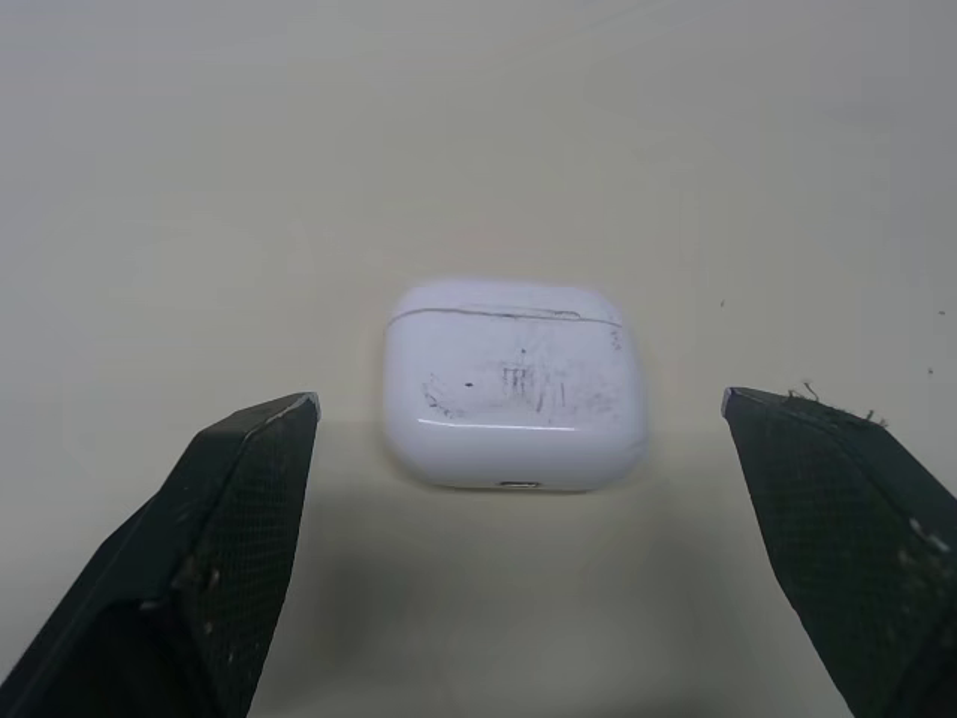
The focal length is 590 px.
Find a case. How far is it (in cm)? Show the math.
Location: (516, 383)
Edge pixels: (384, 380), (642, 390)
Size in pixels = √((642 - 384)² + (390 - 380)²) = 258 px
Physical size ≈ 4.8 cm
Depth = focal length × physical size / size in pixels = 590 × 4.8 / 258 = 11.0 cm
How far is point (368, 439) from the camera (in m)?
0.115
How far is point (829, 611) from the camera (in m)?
0.072
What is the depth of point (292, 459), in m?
0.086
